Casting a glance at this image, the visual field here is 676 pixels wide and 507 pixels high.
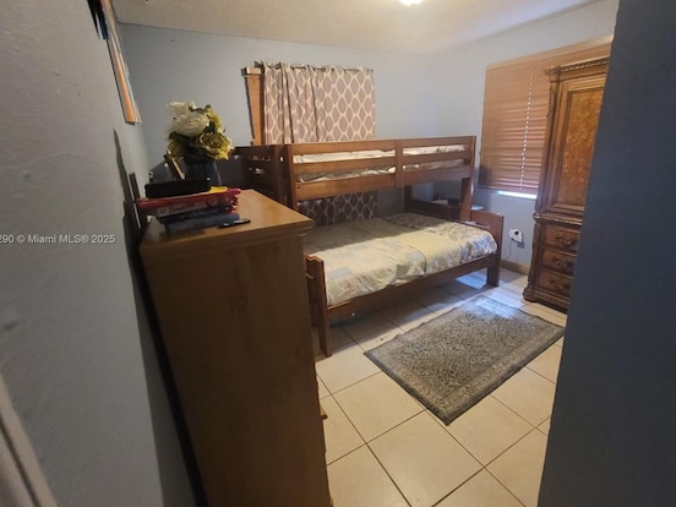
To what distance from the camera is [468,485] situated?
1.27 meters

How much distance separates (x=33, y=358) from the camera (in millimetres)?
260

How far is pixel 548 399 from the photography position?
162 cm

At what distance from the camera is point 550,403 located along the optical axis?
158 centimetres

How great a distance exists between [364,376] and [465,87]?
3.00 metres

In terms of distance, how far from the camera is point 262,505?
1.02m

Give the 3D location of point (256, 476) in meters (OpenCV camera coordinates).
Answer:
(-0.24, 0.66, 0.98)

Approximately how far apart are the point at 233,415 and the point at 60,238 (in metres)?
0.71

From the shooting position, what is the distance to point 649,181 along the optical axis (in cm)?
53

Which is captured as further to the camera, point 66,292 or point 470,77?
point 470,77

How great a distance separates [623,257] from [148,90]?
302 centimetres

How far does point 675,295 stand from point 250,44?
123 inches

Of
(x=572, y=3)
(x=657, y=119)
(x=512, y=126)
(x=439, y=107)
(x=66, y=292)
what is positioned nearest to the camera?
(x=66, y=292)

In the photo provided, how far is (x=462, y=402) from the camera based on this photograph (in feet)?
5.34

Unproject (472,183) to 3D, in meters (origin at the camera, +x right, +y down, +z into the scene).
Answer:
(1.27, -0.67, 2.90)

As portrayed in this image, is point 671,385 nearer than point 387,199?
Yes

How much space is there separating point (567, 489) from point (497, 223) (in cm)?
220

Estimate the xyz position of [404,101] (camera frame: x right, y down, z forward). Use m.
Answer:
(0.76, -1.72, 3.46)

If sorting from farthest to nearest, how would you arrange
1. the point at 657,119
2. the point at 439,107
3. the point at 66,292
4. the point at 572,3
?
the point at 439,107, the point at 572,3, the point at 657,119, the point at 66,292

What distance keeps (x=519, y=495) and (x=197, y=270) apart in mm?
1424

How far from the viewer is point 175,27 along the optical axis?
7.85ft

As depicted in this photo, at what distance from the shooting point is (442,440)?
4.78 feet
